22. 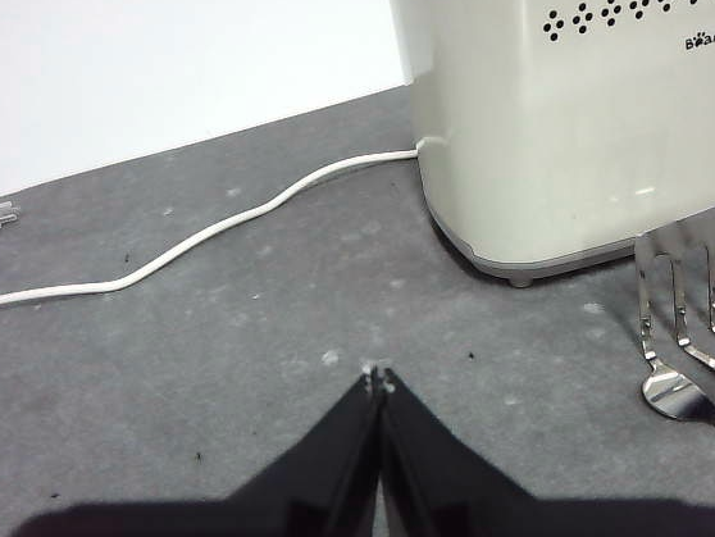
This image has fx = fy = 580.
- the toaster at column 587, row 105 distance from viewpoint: 27.3 centimeters
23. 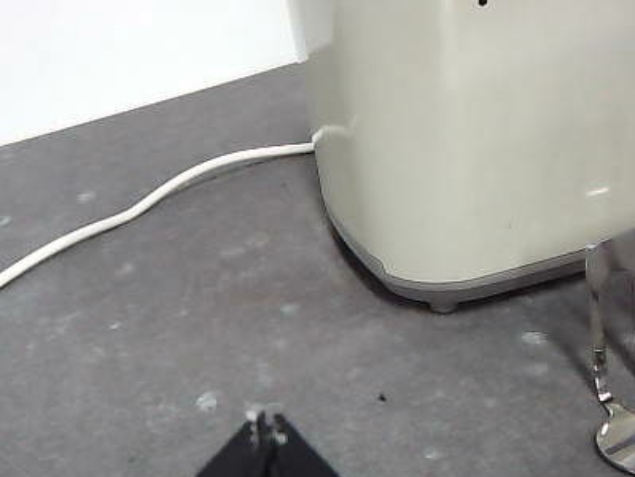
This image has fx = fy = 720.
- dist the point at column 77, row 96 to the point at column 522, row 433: 59.9 centimeters
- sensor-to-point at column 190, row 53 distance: 75.0 centimeters
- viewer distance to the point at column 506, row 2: 27.0 centimeters
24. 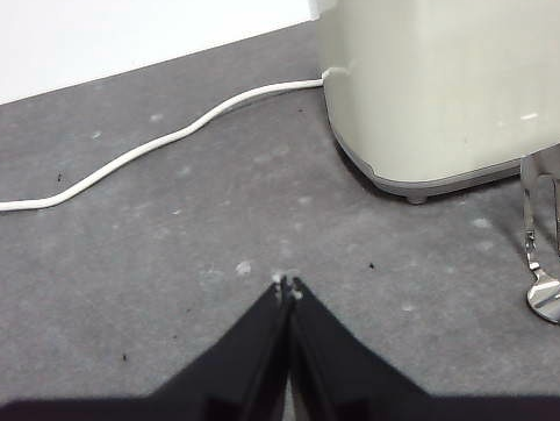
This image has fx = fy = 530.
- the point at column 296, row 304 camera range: 11.5 centimeters
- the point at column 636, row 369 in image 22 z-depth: 27.0 centimeters
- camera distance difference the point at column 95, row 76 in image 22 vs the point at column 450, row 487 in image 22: 60.7 centimeters
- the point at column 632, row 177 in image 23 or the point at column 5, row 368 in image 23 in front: The point at column 632, row 177 in image 23
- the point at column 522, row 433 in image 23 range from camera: 27.3 centimeters
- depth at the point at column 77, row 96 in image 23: 73.1 centimeters
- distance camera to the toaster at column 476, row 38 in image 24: 27.1 centimeters
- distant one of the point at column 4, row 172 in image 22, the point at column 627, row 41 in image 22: The point at column 4, row 172 in image 22
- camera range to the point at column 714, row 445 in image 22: 22.8 centimeters
